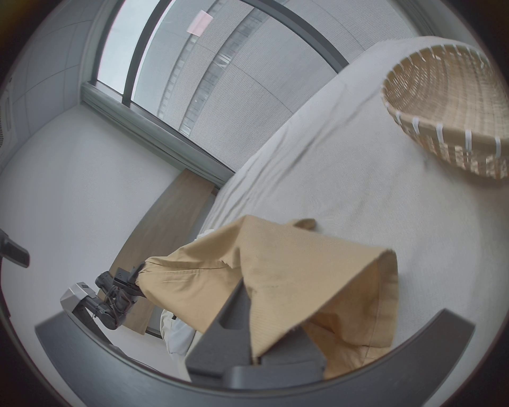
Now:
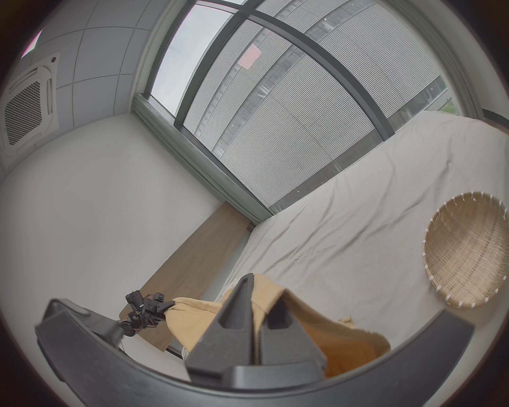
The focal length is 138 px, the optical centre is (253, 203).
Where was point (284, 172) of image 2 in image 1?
[239, 124]
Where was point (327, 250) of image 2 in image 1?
[275, 176]
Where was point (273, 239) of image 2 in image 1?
[232, 192]
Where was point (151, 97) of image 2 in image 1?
[98, 82]
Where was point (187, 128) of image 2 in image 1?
[136, 102]
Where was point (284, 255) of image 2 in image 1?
[238, 200]
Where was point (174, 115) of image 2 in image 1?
[121, 93]
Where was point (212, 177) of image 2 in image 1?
[166, 145]
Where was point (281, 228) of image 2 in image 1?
[239, 179]
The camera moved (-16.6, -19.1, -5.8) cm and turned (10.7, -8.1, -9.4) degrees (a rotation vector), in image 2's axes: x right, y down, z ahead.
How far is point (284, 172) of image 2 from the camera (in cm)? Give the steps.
In image 1: (239, 124)
Lens distortion: too large to triangulate
Depth ≈ 135.3 cm
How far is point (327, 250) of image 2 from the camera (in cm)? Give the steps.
In image 1: (275, 176)
Lens distortion: too large to triangulate
Depth ≈ 54.4 cm
